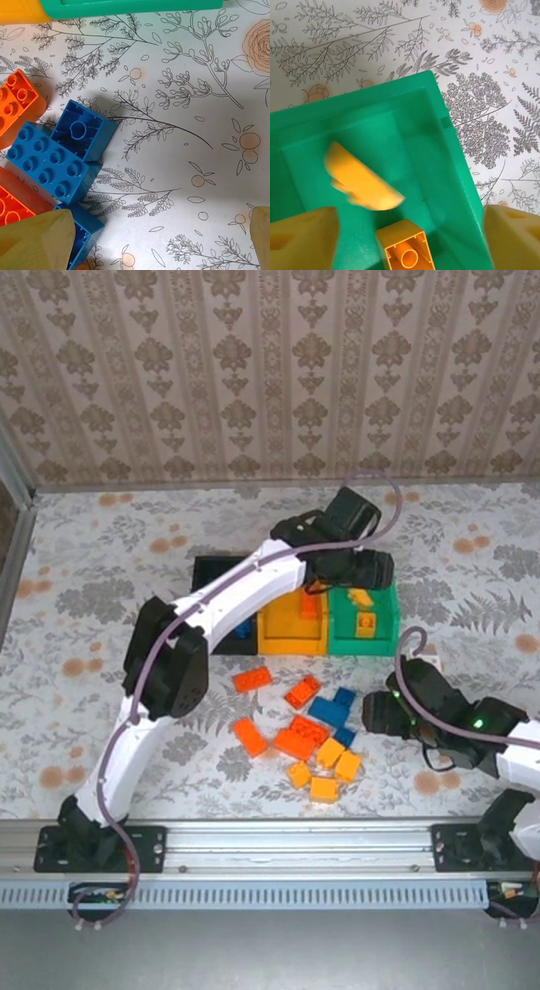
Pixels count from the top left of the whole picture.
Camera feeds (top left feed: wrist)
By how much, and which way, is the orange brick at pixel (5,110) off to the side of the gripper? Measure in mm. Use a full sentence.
Compared with the fingertips, the orange brick at pixel (5,110) sits off to the side by 116 mm left.
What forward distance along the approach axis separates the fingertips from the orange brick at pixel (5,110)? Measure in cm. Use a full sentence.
Along the tool axis, the orange brick at pixel (5,110) sits beyond the tool tip by 9.8 cm.
